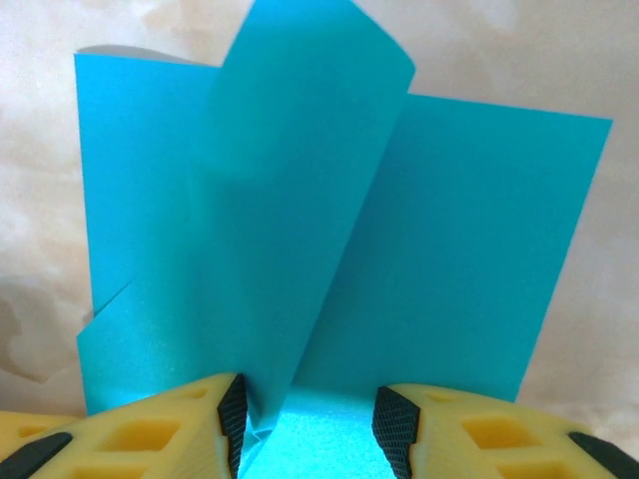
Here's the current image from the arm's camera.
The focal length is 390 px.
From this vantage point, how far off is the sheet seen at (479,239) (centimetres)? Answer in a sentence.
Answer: Along the camera's viewing axis, the sheet seen at (479,239) is 7.0 cm out.
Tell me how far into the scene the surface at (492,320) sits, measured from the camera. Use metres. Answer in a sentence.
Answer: Relative to the camera, the surface at (492,320) sits at a depth of 0.074 m.
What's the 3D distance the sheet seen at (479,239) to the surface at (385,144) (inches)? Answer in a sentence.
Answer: The vector from the sheet seen at (479,239) to the surface at (385,144) has a length of 0.9 in.
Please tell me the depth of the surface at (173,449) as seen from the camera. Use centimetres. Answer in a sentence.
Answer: The surface at (173,449) appears at a camera distance of 6.1 cm.
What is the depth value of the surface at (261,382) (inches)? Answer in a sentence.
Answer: The distance from the camera to the surface at (261,382) is 3.4 in.
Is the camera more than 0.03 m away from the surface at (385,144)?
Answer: Yes
